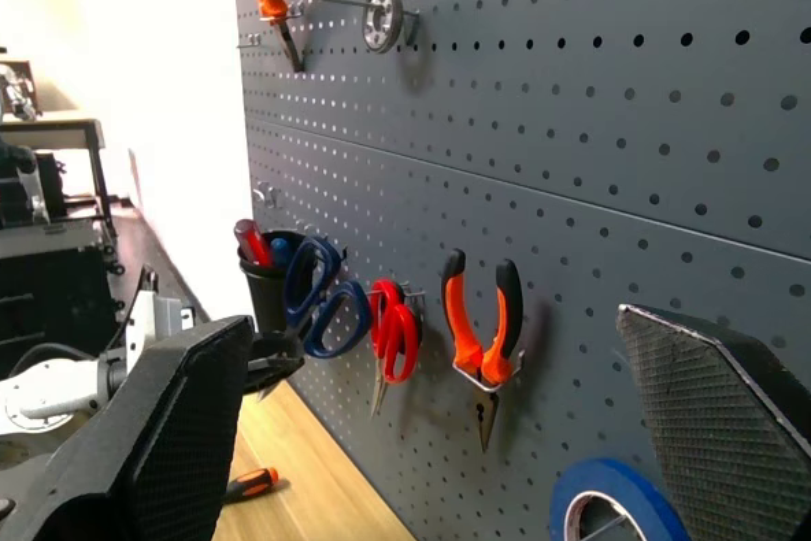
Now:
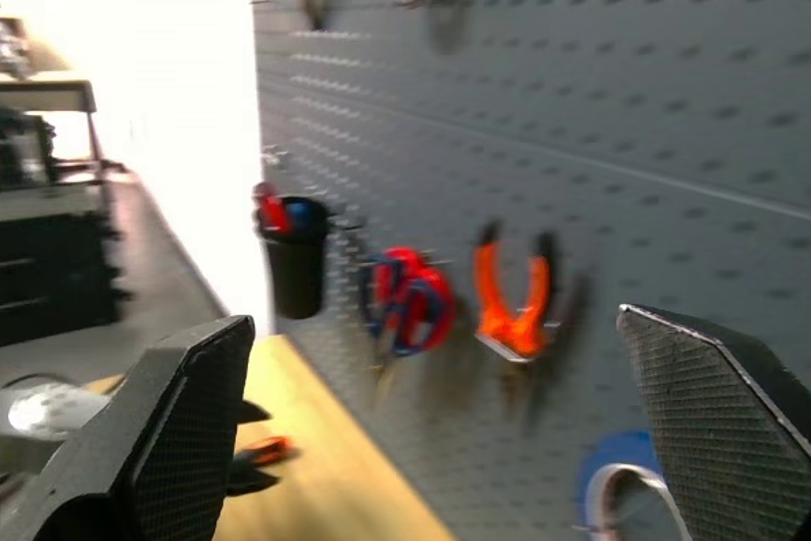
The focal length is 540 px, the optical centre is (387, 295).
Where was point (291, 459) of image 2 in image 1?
[278, 491]
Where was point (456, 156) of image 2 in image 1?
[428, 191]
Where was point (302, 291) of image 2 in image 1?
[285, 325]
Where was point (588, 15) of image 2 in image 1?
[538, 58]
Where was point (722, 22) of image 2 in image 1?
[655, 65]
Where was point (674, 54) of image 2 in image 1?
[616, 94]
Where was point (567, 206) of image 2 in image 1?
[529, 238]
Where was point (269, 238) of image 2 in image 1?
[253, 273]
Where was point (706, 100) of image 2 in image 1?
[646, 137]
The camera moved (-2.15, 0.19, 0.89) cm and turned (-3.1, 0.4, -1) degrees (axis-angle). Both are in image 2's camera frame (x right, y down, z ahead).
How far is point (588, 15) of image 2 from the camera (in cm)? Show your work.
Same point in image 1: (538, 58)
Lens distortion: small
With the camera's turn undone = (538, 58) rotated by (3.1, -0.4, 1) degrees = (542, 26)
Shift in x = 542 − 588 = -46 px
Pixels from centre = 542 − 387 = 155 px
Depth = (focal length × move right − pixels from centre × move ahead) / shift = (540 × (-2.15) − 155 × 0.89) / (-46) = (-1161 − 137.95) / (-46) = -1298.95 / (-46) = 28.2 cm
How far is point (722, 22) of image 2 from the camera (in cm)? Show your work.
Same point in image 1: (655, 65)
Lens distortion: small
With the camera's turn undone = (655, 65) rotated by (3.1, -0.4, 1) degrees = (661, 35)
Shift in x = 661 − 722 = -61 px
Pixels from centre = 661 − 387 = 274 px
Depth = (focal length × move right − pixels from centre × move ahead) / shift = (540 × (-2.15) − 274 × 0.89) / (-61) = (-1161 − 243.86) / (-61) = -1404.86 / (-61) = 23.0 cm
